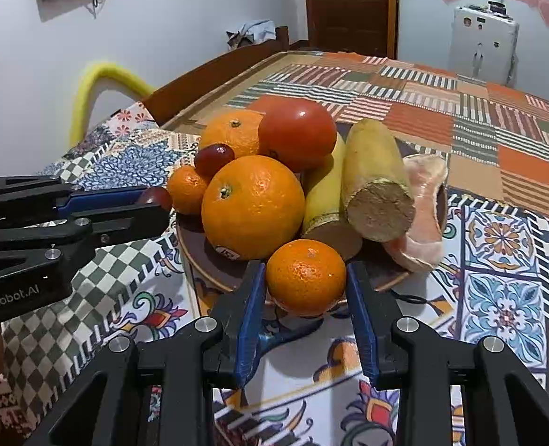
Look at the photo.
Prompt: How far back from the lens is the plate at column 213, row 269?
Response: Approx. 16.9 cm.

Prompt: Compare the small tangerine at column 307, row 278 with the yellow tube at column 83, row 93: which one is closer to the camera?
Response: The small tangerine.

Prompt: Point column 296, row 204 and the yellow tube at column 83, row 93: distance?
Response: Approx. 133.1 cm.

Prompt: Compute the depth of point column 131, row 311 in camera coordinates.
Response: Approx. 17.7 cm.

Prompt: What's the depth of point column 97, row 300 in this frame?
Response: Approx. 18.6 cm.

Prompt: depth check: point column 341, row 272 vs point column 296, row 204, which is farther
Response: Point column 296, row 204.

